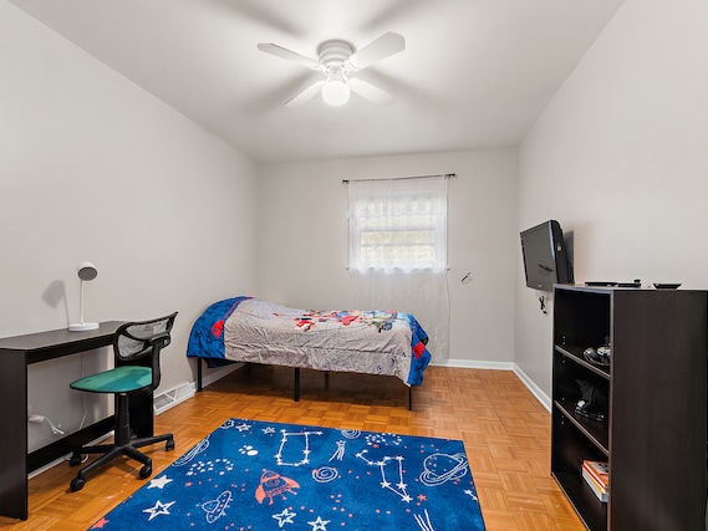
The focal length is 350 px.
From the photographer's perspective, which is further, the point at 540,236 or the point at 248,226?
the point at 248,226

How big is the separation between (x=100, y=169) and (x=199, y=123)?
1.36m

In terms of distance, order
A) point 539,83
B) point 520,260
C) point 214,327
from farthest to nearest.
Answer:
point 520,260 → point 214,327 → point 539,83

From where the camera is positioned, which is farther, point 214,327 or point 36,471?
point 214,327

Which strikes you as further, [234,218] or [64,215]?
[234,218]

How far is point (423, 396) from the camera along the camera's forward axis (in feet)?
11.3

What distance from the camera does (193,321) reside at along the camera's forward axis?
356 cm

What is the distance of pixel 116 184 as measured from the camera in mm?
2628

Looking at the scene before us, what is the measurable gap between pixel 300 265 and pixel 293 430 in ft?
8.38

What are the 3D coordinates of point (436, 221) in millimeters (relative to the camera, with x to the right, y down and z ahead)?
(1036, -550, 4405)

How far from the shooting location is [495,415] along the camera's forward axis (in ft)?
9.78

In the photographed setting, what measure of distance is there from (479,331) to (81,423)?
4010 mm

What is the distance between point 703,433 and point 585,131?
193 cm

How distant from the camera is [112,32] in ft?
7.18

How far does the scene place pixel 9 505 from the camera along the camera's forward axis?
1.71 meters

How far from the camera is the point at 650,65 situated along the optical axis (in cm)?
172

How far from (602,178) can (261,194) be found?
13.3 ft

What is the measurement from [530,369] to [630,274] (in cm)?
200

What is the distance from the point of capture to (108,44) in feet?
7.55

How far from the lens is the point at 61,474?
2091mm

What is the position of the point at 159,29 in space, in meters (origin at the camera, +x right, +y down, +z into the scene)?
(-1.21, -1.48, 2.15)

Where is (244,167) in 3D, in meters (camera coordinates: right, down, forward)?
(-1.45, -1.30, 4.56)

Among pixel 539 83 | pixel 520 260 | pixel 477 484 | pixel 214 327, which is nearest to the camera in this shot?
pixel 477 484
